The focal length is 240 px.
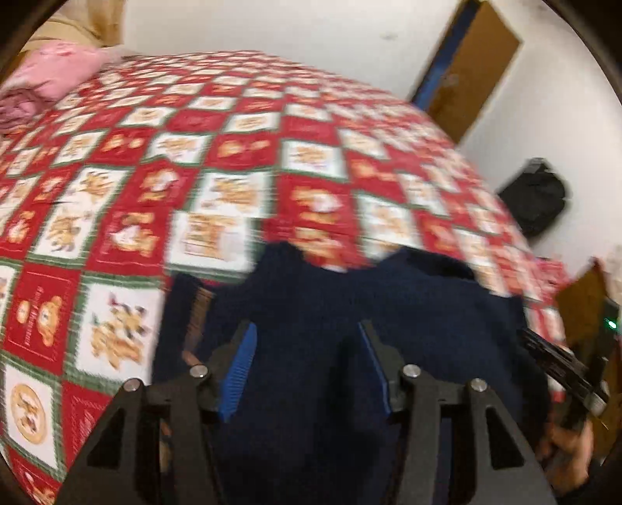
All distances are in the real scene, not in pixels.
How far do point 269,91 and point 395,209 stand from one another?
43.0 cm

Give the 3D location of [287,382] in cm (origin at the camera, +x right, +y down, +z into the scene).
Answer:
(-0.9, 6.7, 12.3)

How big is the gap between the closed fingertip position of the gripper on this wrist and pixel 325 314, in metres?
0.027

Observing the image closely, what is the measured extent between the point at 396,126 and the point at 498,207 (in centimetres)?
37.6

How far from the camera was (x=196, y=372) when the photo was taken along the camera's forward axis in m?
0.071

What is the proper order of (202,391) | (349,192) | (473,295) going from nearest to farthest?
(202,391)
(473,295)
(349,192)

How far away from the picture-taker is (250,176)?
25.0 cm

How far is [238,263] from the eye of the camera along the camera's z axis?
185 millimetres

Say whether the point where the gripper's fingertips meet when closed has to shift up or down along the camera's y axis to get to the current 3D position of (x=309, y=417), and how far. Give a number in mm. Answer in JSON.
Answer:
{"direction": "down", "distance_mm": 50}

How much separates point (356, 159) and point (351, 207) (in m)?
0.116

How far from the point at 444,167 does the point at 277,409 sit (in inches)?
24.34

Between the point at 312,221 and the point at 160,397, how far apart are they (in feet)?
0.659

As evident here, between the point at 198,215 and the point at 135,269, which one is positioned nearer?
the point at 135,269

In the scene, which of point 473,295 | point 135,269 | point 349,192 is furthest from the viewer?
point 349,192

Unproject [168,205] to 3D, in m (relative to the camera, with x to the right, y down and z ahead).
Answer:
(-0.133, -0.059, 0.201)

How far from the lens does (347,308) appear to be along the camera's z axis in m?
0.160

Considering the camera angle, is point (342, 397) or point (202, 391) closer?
point (202, 391)

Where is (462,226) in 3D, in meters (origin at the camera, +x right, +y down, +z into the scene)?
(0.275, -0.068, 0.344)

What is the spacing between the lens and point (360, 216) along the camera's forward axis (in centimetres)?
25.9

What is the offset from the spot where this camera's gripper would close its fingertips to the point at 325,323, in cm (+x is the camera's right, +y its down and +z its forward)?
(1.4, 0.3, 1.9)

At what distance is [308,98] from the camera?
1.562 ft

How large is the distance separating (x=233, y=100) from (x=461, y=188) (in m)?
0.534

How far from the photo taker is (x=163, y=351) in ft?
0.395

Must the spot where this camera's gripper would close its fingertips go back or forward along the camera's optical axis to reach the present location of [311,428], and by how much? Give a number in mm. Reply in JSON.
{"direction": "back", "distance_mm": 21}

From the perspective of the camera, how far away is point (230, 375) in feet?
0.248

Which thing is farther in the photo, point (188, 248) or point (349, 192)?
point (349, 192)

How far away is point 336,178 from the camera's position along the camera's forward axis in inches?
11.25
